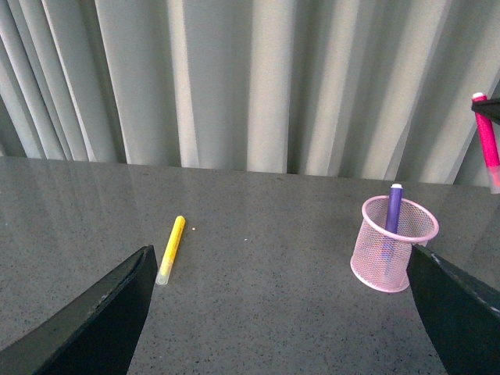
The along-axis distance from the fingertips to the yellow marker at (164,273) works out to 8.8 inches.
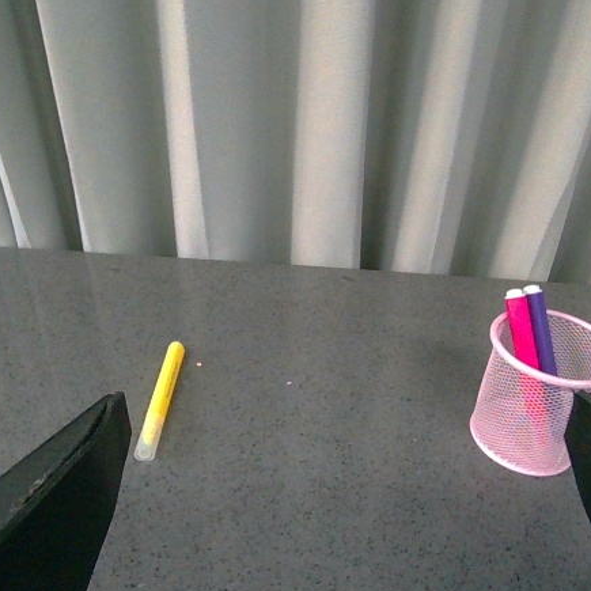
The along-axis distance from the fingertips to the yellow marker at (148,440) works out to 8.9 inches.
